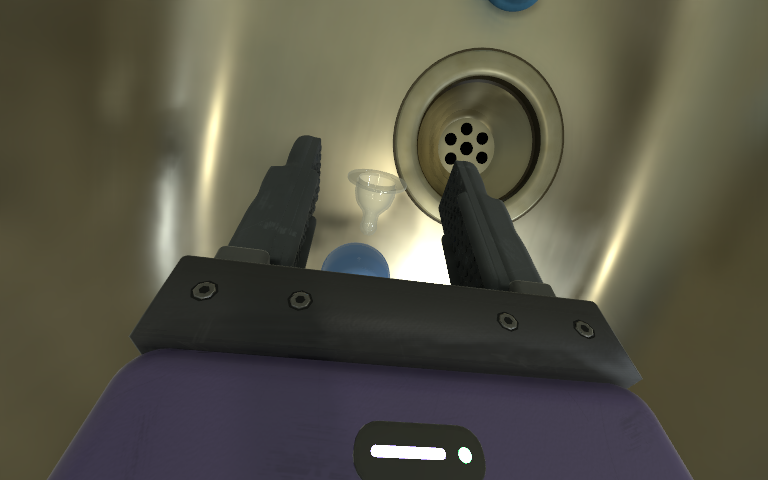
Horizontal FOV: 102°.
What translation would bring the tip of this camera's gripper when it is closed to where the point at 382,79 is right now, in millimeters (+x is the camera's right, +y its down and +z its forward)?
(-1, -68, 44)

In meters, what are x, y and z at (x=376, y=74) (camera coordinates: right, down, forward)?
(-0.005, -0.102, 0.194)

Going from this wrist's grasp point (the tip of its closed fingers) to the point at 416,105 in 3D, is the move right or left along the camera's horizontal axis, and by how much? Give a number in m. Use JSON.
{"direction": "right", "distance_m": 0.020}

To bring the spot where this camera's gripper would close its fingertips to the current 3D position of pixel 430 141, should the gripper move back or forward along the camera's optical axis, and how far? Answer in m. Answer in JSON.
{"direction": "forward", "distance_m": 0.073}

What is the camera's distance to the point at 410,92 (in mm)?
197

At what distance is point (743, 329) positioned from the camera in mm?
172

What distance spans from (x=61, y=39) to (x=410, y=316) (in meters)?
0.168

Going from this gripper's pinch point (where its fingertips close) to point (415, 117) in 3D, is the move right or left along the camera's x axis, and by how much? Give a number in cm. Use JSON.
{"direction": "right", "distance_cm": 2.0}

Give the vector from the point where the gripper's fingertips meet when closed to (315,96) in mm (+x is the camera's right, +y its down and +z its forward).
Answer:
(-42, -57, 42)

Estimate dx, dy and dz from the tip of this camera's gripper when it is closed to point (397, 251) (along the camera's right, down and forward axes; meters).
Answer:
(0.009, 0.039, 0.064)

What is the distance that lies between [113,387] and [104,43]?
16.3 centimetres

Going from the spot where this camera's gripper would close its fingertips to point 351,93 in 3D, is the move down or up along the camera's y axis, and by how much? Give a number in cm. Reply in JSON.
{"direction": "up", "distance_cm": 6.0}

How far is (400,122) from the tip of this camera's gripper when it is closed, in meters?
0.066

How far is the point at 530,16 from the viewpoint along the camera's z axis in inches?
7.75

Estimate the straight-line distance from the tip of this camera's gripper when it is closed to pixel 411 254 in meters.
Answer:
0.080

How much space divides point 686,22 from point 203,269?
0.310m

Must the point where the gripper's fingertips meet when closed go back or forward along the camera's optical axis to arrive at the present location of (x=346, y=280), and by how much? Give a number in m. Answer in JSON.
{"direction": "back", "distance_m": 0.083}

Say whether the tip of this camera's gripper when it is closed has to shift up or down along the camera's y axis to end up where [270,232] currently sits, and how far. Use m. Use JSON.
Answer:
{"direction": "down", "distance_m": 0.029}

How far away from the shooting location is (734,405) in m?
0.166

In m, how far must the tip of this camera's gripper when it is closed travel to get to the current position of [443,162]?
0.098
